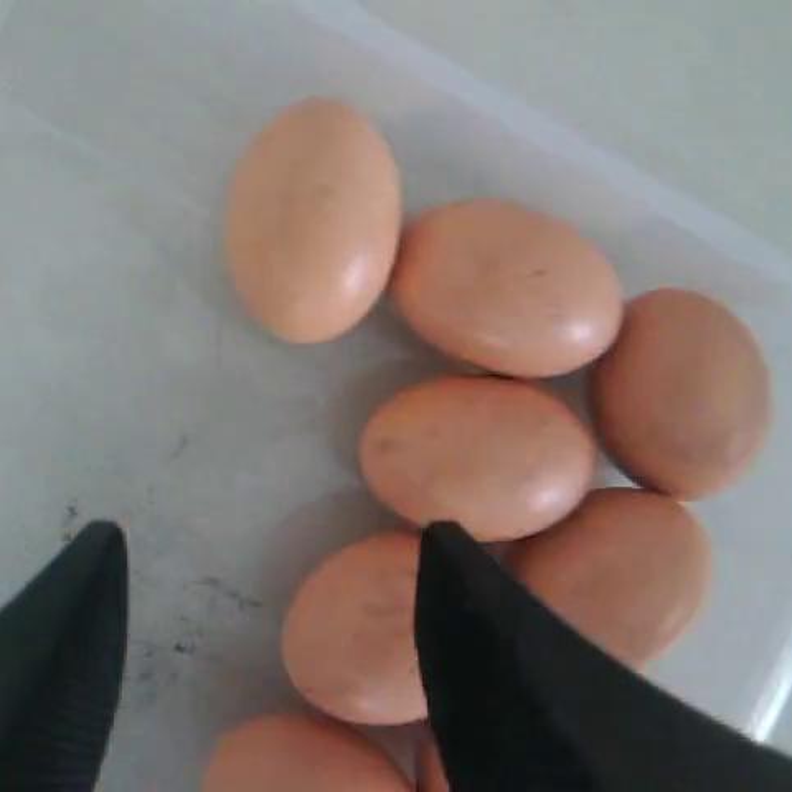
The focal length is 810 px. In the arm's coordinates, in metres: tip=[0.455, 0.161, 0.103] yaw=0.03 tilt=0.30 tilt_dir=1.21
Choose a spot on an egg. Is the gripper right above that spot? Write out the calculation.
Egg: pixel (362, 636)
Going straight down, the gripper lands at: (233, 448)
Offset right in the image ≈ 0.028 m
Offset up in the image ≈ -0.037 m
Image right, in the arm's axes = (cos(yaw), sin(yaw)) = (cos(0.03), sin(0.03)) = (1.000, 0.030)
Image up, in the arm's axes = (-sin(yaw), cos(yaw)) = (-0.030, 1.000)
Move = offset right × image right + offset up × image up = 0.028 × (1.000, 0.030) + (-0.037) × (-0.030, 1.000) = (0.029, -0.036) m
New position = tip + move = (0.455, 0.161) + (0.029, -0.036) = (0.484, 0.125) m
Length of the move = √(0.029² + (-0.036)²) = 0.046 m
Lined up (within 0.02 m)? 0.046 ≥ 0.02, so no
